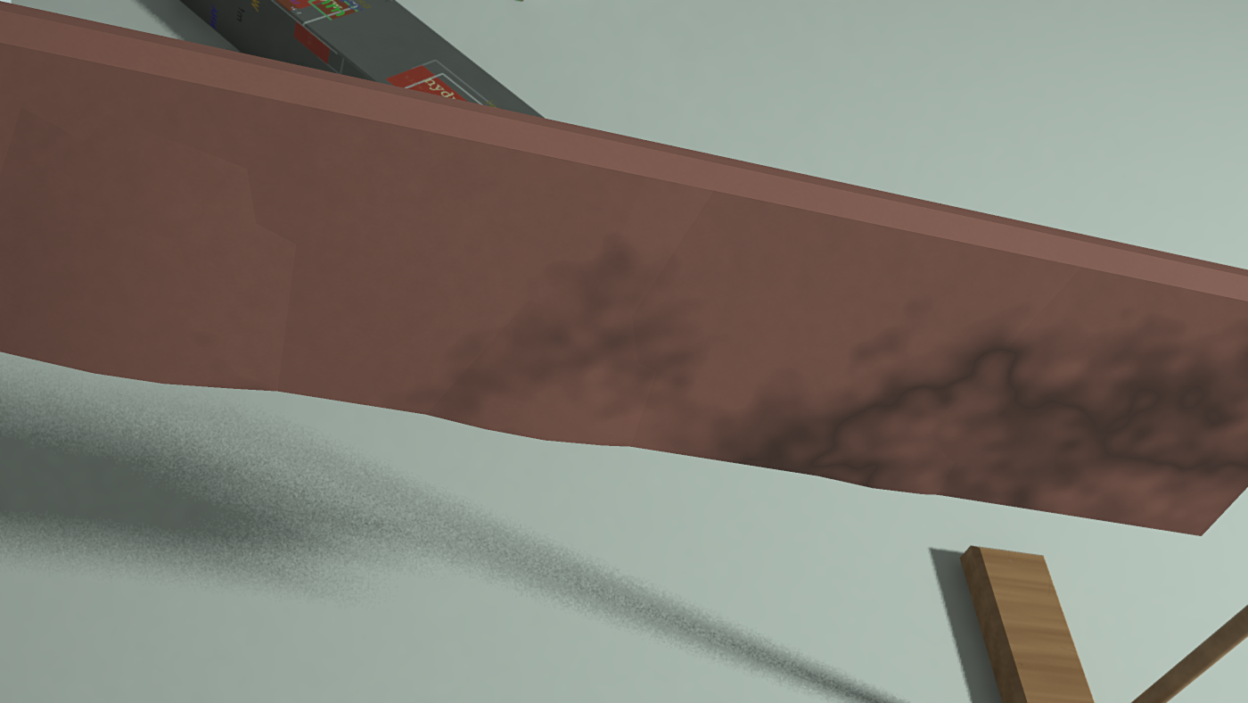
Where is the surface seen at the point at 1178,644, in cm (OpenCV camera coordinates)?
(20.2, 10.7, 46.7)

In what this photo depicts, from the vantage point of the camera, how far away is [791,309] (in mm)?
237

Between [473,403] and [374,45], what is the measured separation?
0.968 ft

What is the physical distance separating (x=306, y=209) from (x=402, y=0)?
41.1cm

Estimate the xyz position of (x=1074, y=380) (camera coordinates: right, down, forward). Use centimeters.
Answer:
(9.0, 0.6, 25.7)

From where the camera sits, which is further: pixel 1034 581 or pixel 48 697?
pixel 1034 581

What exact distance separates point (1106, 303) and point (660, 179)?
0.092 metres

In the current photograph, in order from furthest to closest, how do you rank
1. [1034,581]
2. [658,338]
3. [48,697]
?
1. [1034,581]
2. [48,697]
3. [658,338]

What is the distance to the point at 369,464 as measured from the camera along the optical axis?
0.410 meters

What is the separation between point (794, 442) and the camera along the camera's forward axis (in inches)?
10.37

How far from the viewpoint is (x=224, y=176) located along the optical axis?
0.677ft

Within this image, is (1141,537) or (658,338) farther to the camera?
(1141,537)

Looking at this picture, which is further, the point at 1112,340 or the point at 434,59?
the point at 434,59

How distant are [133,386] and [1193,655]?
325mm

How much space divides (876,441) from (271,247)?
12.7 cm

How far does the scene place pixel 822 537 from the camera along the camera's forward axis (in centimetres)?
44.9

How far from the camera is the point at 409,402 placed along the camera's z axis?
24.8 centimetres

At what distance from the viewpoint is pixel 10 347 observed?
0.229 metres

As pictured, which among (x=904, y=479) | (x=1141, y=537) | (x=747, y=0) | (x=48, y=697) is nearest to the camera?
(x=904, y=479)

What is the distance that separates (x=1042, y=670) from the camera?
1.386 ft

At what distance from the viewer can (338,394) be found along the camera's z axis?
0.803ft

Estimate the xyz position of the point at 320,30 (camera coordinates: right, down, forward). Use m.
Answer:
(-0.118, -0.125, 0.499)

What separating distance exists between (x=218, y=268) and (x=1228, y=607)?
41.8cm
